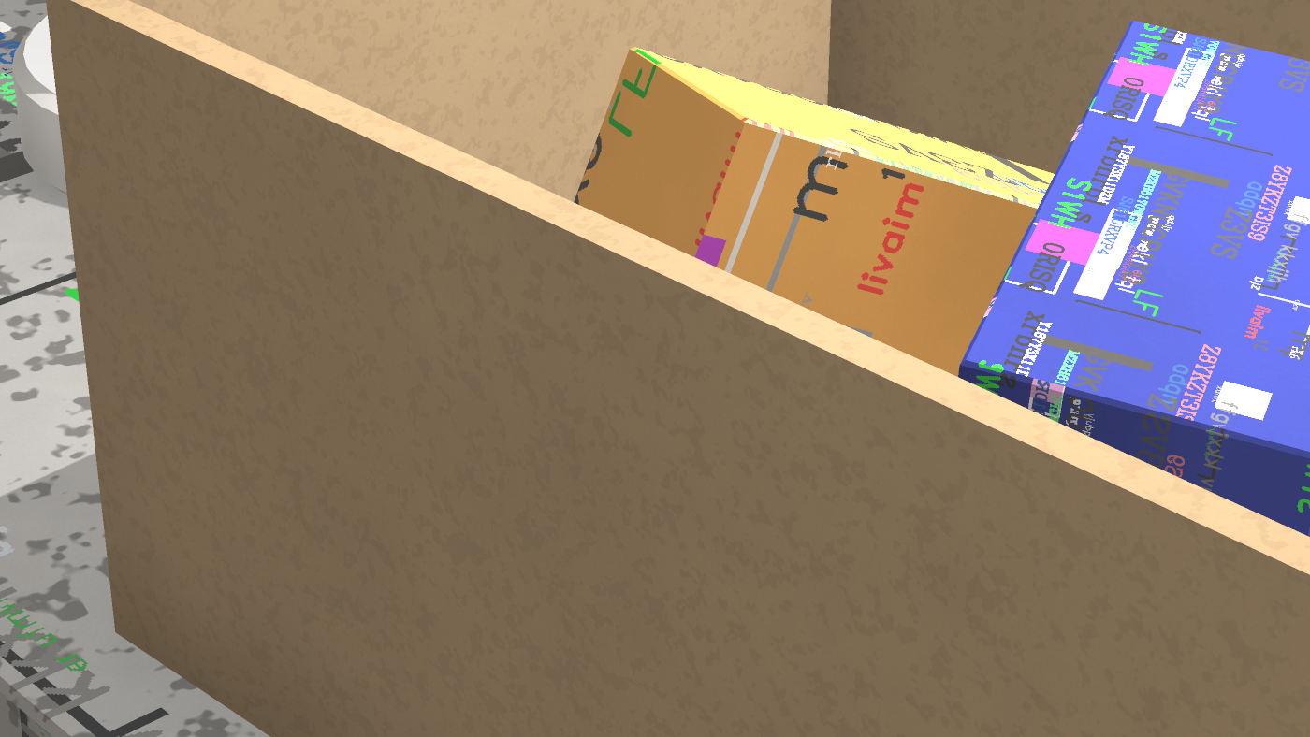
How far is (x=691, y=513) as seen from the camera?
21.13 inches

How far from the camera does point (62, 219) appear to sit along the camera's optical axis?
0.906 m

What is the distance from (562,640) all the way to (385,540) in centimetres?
5.4

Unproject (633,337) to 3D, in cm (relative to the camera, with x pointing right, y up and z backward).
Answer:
(-0.4, 0.6, -53.0)

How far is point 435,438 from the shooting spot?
587 mm

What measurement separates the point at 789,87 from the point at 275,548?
0.242 meters

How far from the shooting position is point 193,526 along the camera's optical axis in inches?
26.34

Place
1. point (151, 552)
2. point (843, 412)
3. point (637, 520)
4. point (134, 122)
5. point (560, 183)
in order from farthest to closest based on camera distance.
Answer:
point (560, 183) → point (151, 552) → point (134, 122) → point (637, 520) → point (843, 412)

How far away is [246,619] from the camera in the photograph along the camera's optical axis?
0.667 m

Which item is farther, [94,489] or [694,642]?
[94,489]

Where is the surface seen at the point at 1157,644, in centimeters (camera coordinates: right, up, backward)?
(8.0, -4.4, -46.4)

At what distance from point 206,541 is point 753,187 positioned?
0.156 m

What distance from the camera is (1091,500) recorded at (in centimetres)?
46.3

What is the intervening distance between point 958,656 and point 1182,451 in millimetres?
54

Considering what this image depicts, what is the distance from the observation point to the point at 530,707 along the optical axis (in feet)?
1.962

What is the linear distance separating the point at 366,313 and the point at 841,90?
27.4 centimetres

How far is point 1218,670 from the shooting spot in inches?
17.99

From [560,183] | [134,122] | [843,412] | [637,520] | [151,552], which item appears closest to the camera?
[843,412]

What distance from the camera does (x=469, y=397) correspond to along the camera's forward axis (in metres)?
0.573

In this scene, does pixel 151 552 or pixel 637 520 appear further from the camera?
pixel 151 552

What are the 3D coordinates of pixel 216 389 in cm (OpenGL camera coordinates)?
(-9.6, -0.5, -64.0)

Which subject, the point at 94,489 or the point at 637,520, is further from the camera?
the point at 94,489

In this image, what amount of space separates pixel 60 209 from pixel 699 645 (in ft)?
1.390
